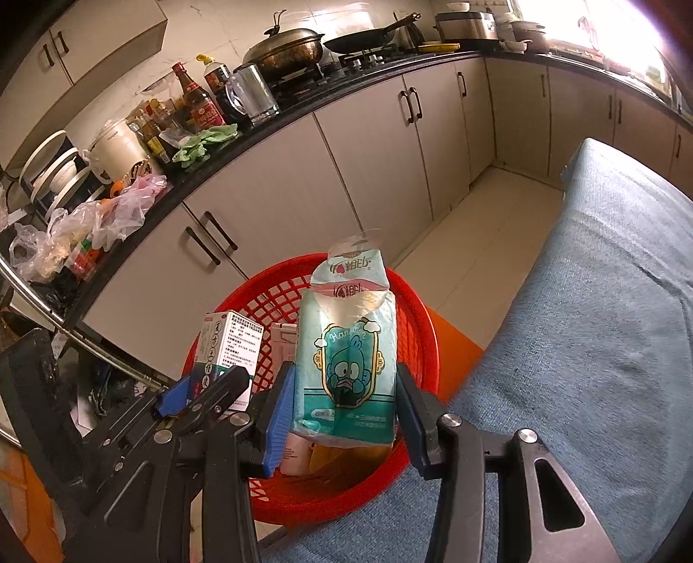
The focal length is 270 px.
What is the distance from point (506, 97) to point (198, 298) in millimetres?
1684

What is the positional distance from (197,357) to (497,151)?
1785 mm

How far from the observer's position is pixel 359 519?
0.104m

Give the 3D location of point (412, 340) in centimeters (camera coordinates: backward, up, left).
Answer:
(-16.3, -2.7, -4.5)

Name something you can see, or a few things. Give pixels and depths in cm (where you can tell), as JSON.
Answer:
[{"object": "blue-covered bench", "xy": [607, 325]}, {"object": "tissue pack", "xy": [347, 364], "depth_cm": 10.4}]

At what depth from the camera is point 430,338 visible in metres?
0.151

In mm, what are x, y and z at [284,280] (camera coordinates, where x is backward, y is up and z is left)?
(-244, 16, 53)

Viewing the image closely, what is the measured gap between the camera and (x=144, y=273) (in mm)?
498

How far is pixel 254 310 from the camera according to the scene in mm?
253

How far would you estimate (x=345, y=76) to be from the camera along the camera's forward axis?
0.628m

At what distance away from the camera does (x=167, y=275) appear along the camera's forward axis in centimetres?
54.2

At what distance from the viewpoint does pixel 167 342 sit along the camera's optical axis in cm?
61.8

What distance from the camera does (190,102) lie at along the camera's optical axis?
503 mm

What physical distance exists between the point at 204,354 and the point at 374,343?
0.134 meters

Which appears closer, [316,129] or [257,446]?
[257,446]

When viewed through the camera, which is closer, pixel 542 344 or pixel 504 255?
pixel 542 344

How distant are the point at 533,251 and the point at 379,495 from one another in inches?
48.01
